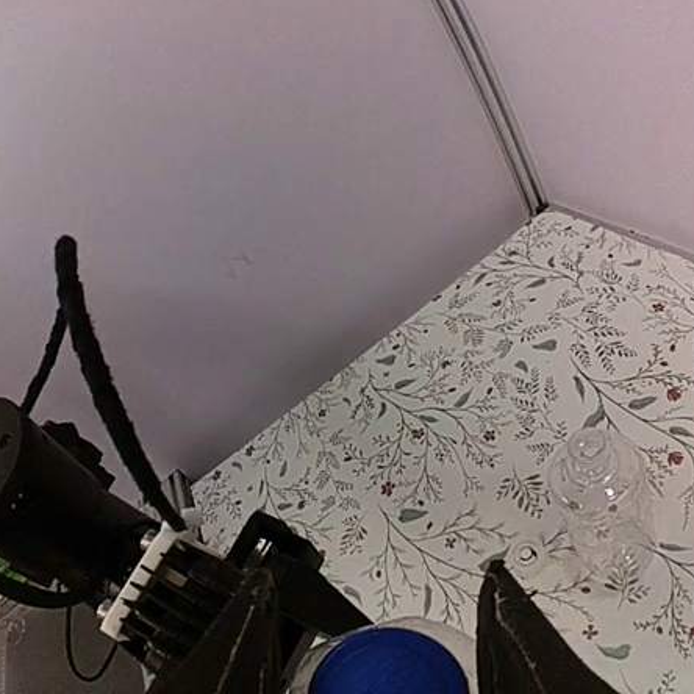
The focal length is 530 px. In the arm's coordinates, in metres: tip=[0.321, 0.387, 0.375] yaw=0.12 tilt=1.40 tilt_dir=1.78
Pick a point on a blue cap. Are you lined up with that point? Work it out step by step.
Blue cap: pixel (383, 661)
Spot straight below the gripper: below the image
Offset right in the image ≈ 0.001 m
Offset up in the image ≈ -0.016 m (measured parallel to the ground, though from here the point appears above the landing spot)
Image right, in the arm's axes = (cos(yaw), sin(yaw)) = (cos(0.12), sin(0.12)) = (0.993, 0.120)
Image up, in the arm's axes = (-sin(yaw), cos(yaw)) = (-0.120, 0.993)
Move = offset right × image right + offset up × image up = 0.001 × (0.993, 0.120) + (-0.016) × (-0.120, 0.993) = (0.003, -0.016) m
Goal = tip + move = (0.321, 0.387) + (0.003, -0.016) = (0.324, 0.371) m
Distance to move = √(0.003² + (-0.016)²) = 0.016 m
Lined up (within 0.02 m)? 0.016 < 0.02, so yes
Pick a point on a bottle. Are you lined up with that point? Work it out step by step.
Bottle: pixel (597, 483)
Spot straight below the gripper: below the image
Offset right in the image ≈ 0.046 m
Offset up in the image ≈ 0.140 m
Image right, in the arm's axes = (cos(yaw), sin(yaw)) = (cos(0.12), sin(0.12)) = (0.993, 0.120)
Image up, in the arm's axes = (-sin(yaw), cos(yaw)) = (-0.120, 0.993)
Move = offset right × image right + offset up × image up = 0.046 × (0.993, 0.120) + 0.140 × (-0.120, 0.993) = (0.029, 0.145) m
Goal = tip + move = (0.321, 0.387) + (0.029, 0.145) = (0.350, 0.532) m
Distance to move = √(0.029² + 0.145²) = 0.148 m
Lined up (within 0.02 m)? 0.148 ≥ 0.02, so no
